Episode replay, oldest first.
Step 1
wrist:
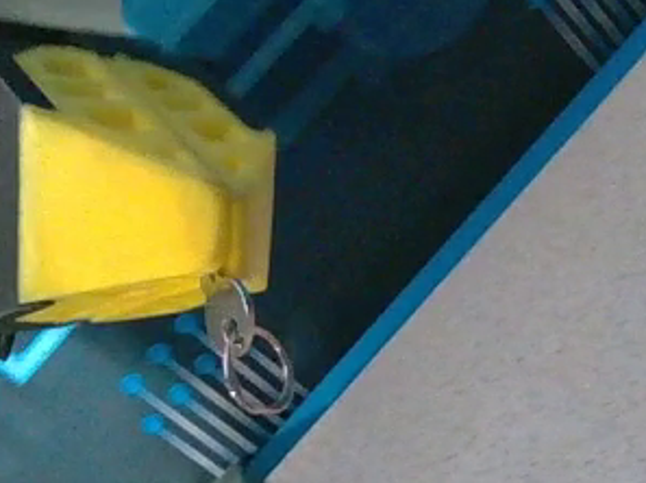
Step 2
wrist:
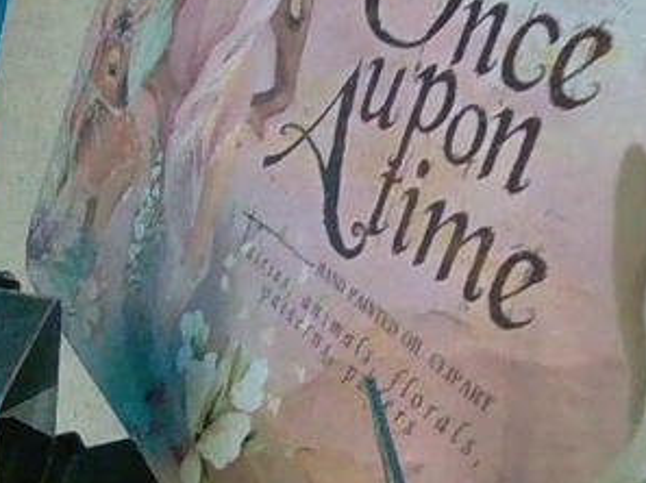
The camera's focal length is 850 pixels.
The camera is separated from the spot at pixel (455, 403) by 11.2 centimetres.
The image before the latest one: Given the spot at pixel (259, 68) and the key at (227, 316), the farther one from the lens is the spot at pixel (259, 68).
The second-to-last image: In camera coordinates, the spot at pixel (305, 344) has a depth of 82.6 centimetres.
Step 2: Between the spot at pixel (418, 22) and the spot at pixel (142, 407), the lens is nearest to the spot at pixel (418, 22).
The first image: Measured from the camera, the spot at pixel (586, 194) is 66.0 centimetres away.
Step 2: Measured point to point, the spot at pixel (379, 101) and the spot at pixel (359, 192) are 1.5 centimetres apart.
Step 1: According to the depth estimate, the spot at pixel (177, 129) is 16.4 centimetres from the camera.
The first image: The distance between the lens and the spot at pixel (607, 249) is 58.1 centimetres.
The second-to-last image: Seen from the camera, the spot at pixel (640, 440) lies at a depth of 42.7 centimetres.
